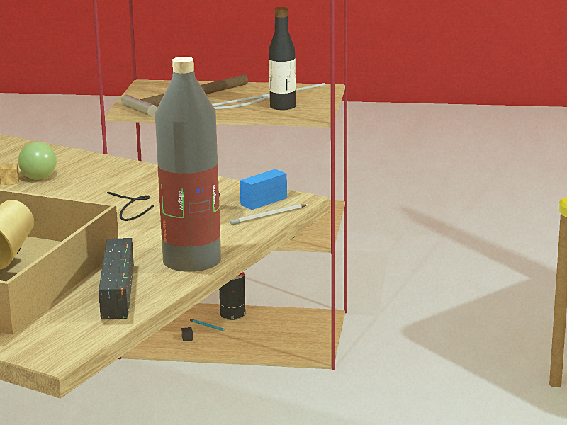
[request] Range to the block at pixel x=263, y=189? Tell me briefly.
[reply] Roughly 2.2 meters.
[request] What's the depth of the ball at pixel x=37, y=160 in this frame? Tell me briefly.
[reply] 2.3 meters.
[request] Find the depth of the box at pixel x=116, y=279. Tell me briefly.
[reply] Approximately 1.8 meters.
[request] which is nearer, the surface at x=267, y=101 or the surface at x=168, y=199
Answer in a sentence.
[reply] It's the surface at x=168, y=199.
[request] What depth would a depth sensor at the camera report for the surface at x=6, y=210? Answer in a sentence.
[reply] That's 1.9 meters.
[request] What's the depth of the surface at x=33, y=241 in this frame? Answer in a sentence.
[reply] Its depth is about 2.1 meters.
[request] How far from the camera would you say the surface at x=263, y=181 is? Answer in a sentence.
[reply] The camera is 2.2 meters from the surface at x=263, y=181.
